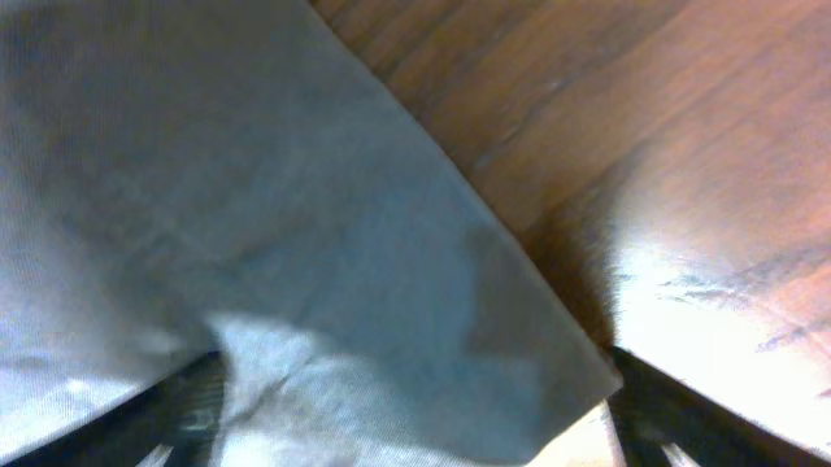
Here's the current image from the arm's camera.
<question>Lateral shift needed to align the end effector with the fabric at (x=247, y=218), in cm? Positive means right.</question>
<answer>-3.2</answer>
